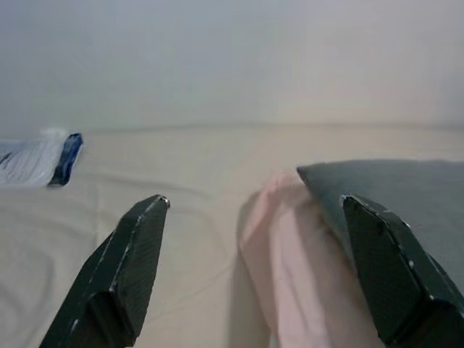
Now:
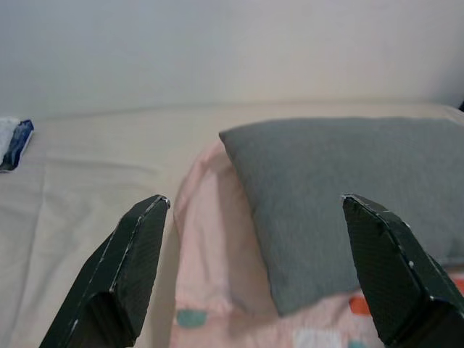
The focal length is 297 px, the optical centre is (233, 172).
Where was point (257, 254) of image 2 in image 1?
[355, 301]
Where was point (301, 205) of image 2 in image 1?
hidden
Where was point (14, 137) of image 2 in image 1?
[65, 150]
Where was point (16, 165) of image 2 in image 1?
[67, 180]
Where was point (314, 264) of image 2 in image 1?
hidden
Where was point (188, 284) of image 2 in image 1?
[288, 331]
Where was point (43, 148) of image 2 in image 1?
[93, 163]
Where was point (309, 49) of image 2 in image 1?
[356, 80]
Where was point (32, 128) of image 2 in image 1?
[82, 142]
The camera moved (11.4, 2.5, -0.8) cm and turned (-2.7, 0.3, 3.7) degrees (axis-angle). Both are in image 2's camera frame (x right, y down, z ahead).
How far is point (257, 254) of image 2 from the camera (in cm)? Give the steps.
Match in image 1: (355, 301)
Lens distortion: small
Without the rotation = (355, 301) rotated by (2.7, -0.3, -3.7) degrees = (358, 277)
Disparity in x = 358 - 257 = 101 px
Pixels from centre = 358 - 233 = 125 px
Depth = (focal length * move right - pixels from centre * move ahead) / disparity = (297 * 11.4 - 125 * (-0.8)) / 101 = (3385.8 - (-100)) / 101 = 3485.8 / 101 = 34.5 cm
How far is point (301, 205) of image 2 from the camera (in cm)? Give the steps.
Match in image 1: hidden, so can't triangulate
Depth by eye: about 28.0 cm
